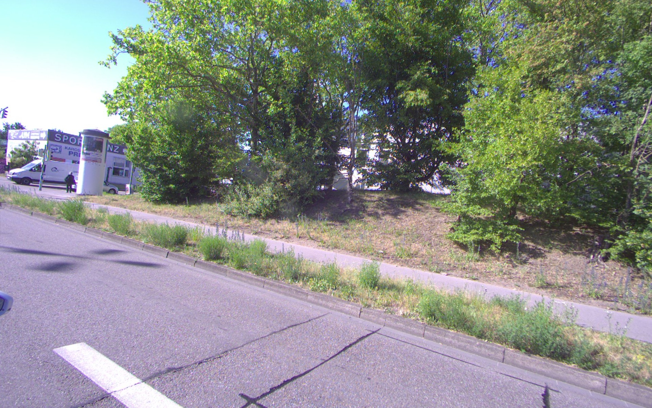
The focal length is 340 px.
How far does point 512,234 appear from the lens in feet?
30.7

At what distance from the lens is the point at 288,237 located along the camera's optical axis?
38.1ft

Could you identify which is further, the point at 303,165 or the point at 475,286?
the point at 303,165

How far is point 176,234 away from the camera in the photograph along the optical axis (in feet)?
27.7

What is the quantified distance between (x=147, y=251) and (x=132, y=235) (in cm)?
134

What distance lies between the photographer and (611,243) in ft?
26.0

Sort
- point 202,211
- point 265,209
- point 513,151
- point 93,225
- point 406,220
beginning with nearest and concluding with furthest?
point 513,151 < point 93,225 < point 406,220 < point 265,209 < point 202,211

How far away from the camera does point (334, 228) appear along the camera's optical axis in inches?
482

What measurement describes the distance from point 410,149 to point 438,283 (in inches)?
348

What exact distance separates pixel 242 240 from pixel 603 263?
31.3ft

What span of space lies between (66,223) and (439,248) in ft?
38.5

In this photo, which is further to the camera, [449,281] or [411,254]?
[411,254]

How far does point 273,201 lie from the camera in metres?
13.9

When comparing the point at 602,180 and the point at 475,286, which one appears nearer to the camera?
the point at 475,286

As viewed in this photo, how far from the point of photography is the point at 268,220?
545 inches

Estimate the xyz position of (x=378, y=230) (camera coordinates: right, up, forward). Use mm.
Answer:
(1822, -603, 11904)

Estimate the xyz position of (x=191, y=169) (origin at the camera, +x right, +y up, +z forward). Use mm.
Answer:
(-6668, 2061, 16443)

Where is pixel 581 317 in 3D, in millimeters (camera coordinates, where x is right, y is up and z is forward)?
(4382, -1735, 5779)

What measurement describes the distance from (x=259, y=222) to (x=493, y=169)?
28.2 feet

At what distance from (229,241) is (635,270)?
989cm

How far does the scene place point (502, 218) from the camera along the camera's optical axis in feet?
33.5

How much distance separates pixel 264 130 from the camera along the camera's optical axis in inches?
649

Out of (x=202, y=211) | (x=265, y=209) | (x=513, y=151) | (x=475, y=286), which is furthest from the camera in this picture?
(x=202, y=211)
